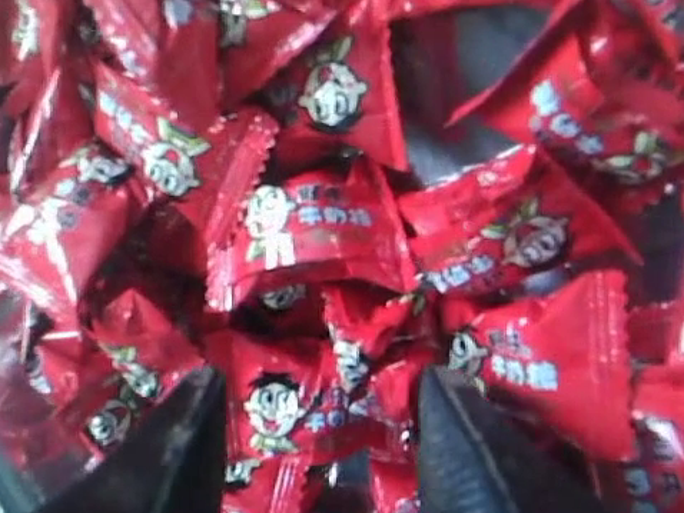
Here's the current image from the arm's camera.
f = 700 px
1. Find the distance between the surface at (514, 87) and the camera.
roughly 0.108 m
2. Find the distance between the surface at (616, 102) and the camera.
roughly 0.102 m
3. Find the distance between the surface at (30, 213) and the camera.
roughly 0.139 m
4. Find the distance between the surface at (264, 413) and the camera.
roughly 0.137 m
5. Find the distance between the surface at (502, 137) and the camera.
roughly 0.119 m
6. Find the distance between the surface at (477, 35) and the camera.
roughly 0.119 m
